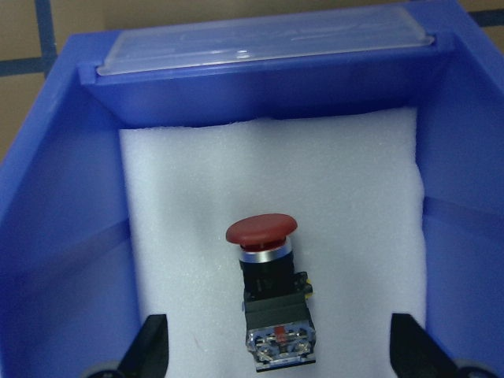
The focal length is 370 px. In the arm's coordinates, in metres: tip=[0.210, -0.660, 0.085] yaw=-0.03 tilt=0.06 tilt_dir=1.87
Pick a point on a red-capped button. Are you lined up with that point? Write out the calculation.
Red-capped button: at (260, 232)
Spot straight below the gripper: (279, 298)
Error right in the image ~ -0.009 m
Error up in the image ~ 0.035 m
Image right, in the arm's axes = (cos(yaw), sin(yaw)) = (cos(-0.03), sin(-0.03)) = (1.000, -0.030)
Image up, in the arm's axes = (-sin(yaw), cos(yaw)) = (0.030, 1.000)
Move = error right * image right + error up * image up = -0.009 * (1.000, -0.030) + 0.035 * (0.030, 1.000) = (-0.008, 0.035) m
Target = tip + move = (0.210, -0.660) + (-0.008, 0.035) = (0.202, -0.625) m
Length of the move = sqrt((-0.008)**2 + 0.035**2) = 0.036 m
Lined up (within 0.02 m)? 0.036 >= 0.02, so no
